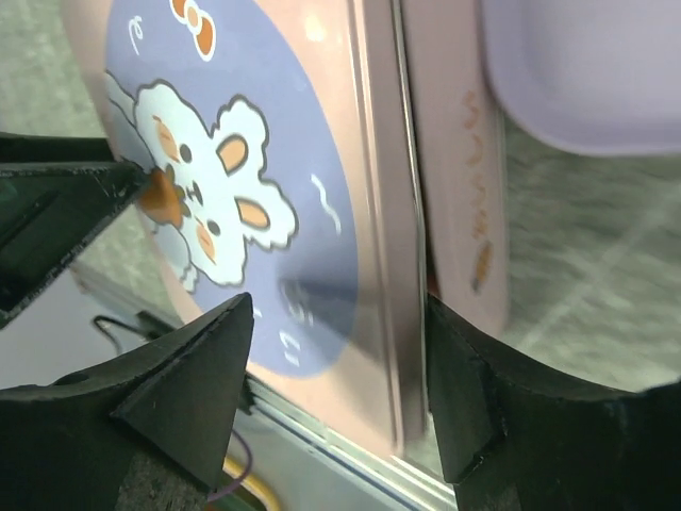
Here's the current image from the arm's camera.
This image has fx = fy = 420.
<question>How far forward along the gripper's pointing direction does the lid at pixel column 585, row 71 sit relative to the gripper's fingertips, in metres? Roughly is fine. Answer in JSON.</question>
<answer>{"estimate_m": 0.04}</answer>
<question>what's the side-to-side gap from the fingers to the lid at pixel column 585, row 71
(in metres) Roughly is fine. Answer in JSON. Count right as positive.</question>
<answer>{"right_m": 0.08}</answer>
